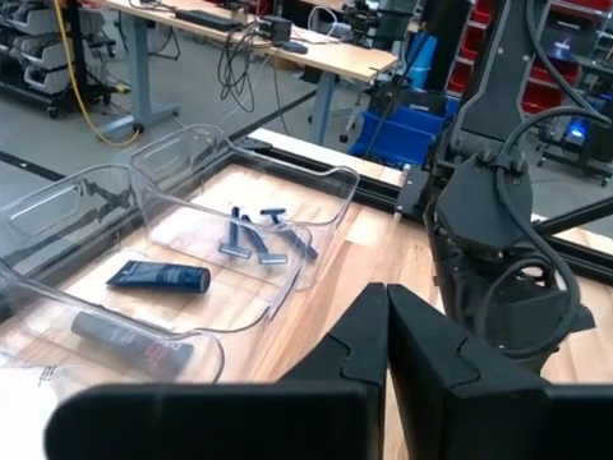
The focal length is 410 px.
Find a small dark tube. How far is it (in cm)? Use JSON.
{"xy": [165, 276], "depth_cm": 44.2}
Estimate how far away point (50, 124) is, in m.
2.45
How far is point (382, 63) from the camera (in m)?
2.13
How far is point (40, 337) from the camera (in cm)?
37.6
